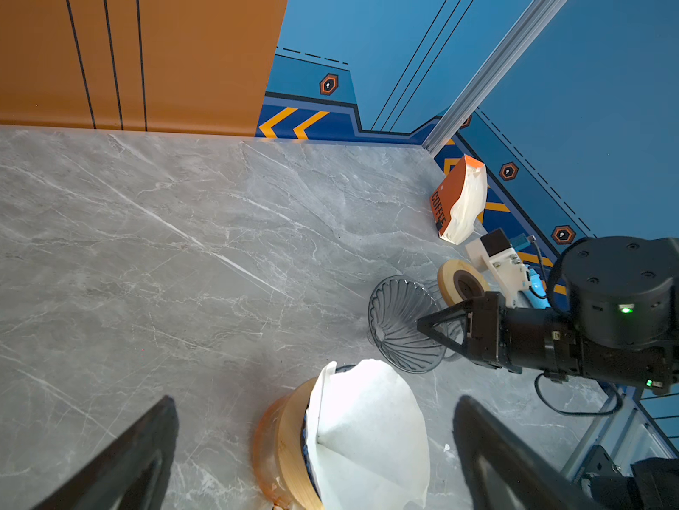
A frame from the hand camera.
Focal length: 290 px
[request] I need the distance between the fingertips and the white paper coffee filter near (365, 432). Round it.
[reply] It measures 0.19m.
